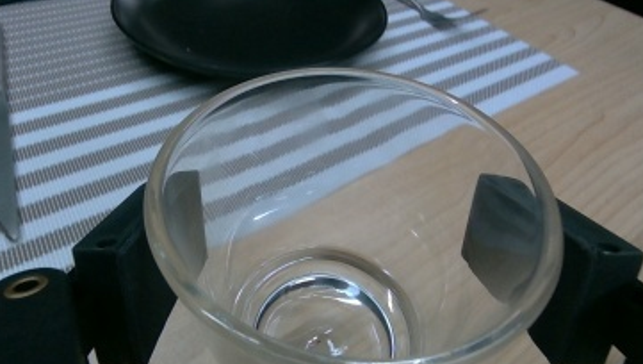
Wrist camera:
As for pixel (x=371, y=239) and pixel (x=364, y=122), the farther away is pixel (x=371, y=239).
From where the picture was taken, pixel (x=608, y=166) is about 263 millimetres away.
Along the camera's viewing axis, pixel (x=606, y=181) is 252 millimetres out.
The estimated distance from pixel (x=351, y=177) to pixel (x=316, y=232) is 26 millimetres.
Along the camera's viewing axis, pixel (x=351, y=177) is 132 millimetres out.
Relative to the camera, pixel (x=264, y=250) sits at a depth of 137 millimetres.
